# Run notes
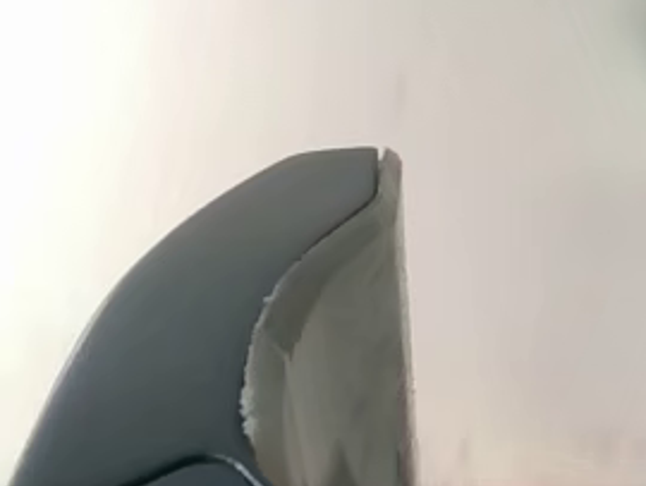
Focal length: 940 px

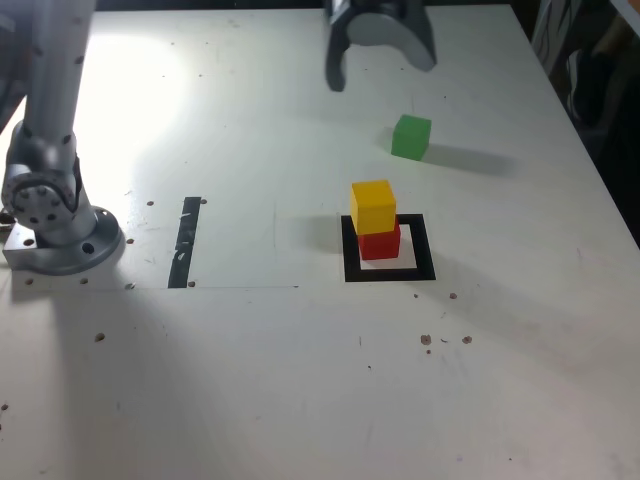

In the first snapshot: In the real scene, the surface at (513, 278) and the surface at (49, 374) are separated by 15.6cm, point to point.
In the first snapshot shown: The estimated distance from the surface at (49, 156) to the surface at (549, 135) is 14.9cm.
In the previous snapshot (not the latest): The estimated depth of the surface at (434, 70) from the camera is 25.4cm.
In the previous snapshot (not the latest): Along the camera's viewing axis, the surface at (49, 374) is 31.5cm out.
